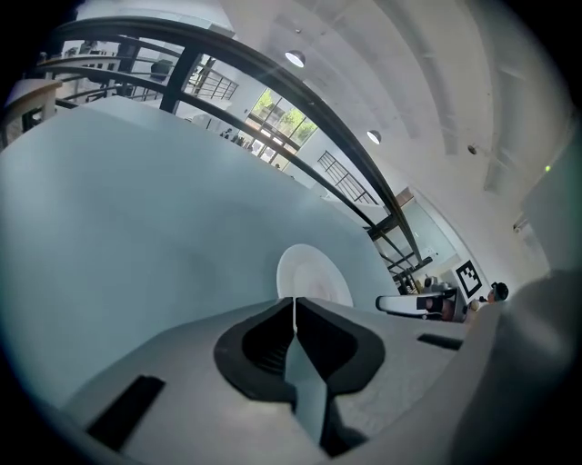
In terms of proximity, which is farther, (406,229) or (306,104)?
(406,229)

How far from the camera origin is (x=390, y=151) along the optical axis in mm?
4325

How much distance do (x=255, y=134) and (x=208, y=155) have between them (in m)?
0.295

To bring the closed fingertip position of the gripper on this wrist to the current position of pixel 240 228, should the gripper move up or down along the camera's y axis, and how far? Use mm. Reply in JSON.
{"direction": "up", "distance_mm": 57}

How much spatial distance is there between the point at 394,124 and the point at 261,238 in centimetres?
639.3

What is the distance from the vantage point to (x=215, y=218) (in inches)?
6.33

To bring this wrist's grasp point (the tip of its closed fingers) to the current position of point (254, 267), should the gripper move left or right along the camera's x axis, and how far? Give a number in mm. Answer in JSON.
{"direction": "left", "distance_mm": 54}

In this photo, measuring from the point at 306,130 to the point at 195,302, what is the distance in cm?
828.8

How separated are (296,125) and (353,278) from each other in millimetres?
8059

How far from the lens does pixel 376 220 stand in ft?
11.513

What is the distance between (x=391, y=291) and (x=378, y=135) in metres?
4.992

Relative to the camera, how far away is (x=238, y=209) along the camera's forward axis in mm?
197

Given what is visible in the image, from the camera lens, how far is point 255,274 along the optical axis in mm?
154

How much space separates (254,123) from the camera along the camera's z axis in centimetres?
603.3

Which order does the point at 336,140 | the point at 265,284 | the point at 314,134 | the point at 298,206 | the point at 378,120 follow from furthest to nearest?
1. the point at 314,134
2. the point at 378,120
3. the point at 336,140
4. the point at 298,206
5. the point at 265,284

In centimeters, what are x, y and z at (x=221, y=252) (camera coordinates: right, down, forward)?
(-7.9, 2.4, 14.0)

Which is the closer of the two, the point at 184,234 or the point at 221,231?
the point at 184,234

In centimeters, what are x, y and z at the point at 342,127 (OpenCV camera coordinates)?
(18.8, -39.5, 43.6)

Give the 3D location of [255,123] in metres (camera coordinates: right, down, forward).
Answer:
(-1.946, -5.698, 6.024)

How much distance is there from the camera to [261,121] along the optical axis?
19.457 feet

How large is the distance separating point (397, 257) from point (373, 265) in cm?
587.2

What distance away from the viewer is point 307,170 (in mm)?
574

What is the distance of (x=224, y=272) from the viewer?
0.130 m

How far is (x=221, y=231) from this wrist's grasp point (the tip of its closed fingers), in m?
0.118

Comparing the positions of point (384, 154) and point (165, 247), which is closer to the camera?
point (165, 247)

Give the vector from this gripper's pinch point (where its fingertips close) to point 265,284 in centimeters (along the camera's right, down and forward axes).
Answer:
(-4.0, 1.0, 4.4)

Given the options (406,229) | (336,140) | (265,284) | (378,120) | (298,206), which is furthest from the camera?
(378,120)
